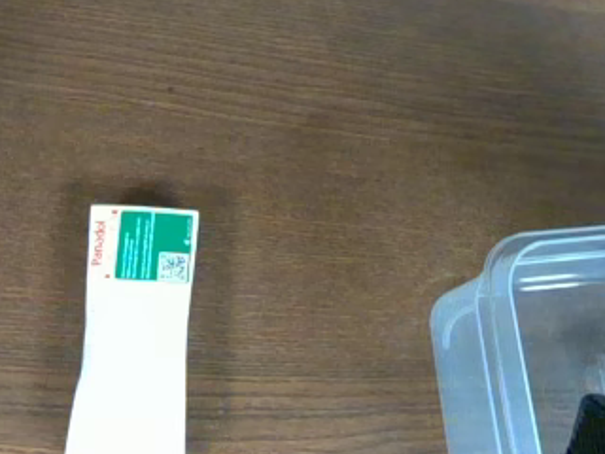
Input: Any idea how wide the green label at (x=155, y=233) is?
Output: 3.4cm
